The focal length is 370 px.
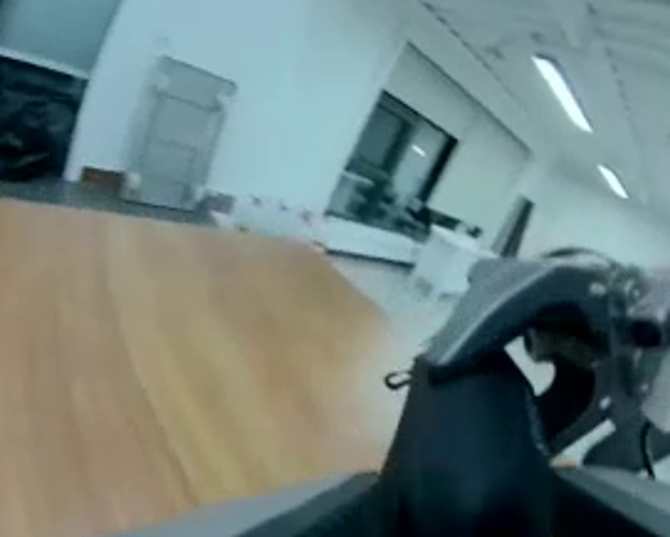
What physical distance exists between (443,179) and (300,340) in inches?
182.72

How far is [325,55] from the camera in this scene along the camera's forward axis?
3059 millimetres

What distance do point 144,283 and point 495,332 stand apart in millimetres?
555

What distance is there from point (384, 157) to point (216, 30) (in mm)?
2342

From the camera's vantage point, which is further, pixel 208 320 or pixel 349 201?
pixel 349 201

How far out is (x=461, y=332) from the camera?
0.554 ft

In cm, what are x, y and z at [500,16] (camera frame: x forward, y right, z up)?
(251.6, 120.1, 209.7)

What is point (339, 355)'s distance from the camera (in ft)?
1.922

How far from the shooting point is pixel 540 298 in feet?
0.540

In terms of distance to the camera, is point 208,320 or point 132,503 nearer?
point 132,503

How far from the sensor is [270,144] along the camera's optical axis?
321.6 centimetres

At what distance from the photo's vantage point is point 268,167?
3288 millimetres

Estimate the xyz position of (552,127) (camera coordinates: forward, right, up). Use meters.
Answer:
(4.094, 2.685, 1.899)

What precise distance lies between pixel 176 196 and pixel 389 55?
7.350 ft

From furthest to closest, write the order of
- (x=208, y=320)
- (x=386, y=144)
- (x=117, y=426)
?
1. (x=386, y=144)
2. (x=208, y=320)
3. (x=117, y=426)

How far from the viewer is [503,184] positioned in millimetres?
5236

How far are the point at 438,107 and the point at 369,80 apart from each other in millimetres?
1286

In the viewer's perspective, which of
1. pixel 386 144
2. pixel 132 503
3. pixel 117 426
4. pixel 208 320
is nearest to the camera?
pixel 132 503

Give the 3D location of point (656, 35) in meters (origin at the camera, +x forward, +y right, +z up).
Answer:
(1.513, 1.820, 1.508)

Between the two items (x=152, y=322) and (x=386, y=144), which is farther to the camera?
(x=386, y=144)

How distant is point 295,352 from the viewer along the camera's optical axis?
554 mm

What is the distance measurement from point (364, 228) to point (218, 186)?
1.685m

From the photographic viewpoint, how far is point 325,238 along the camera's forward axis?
12.735 feet
